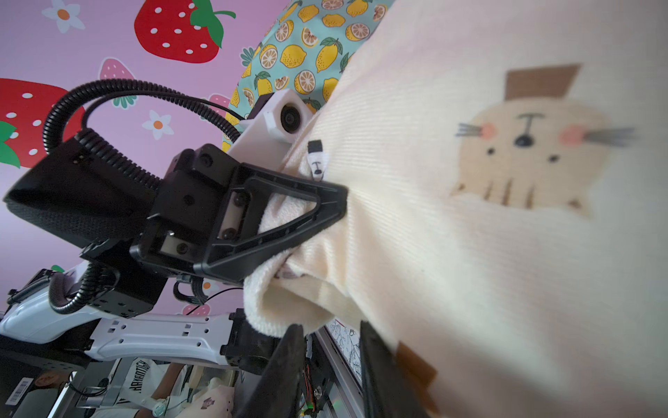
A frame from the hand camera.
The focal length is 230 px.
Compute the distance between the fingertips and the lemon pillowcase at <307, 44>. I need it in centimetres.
Approximately 26.1 centimeters.
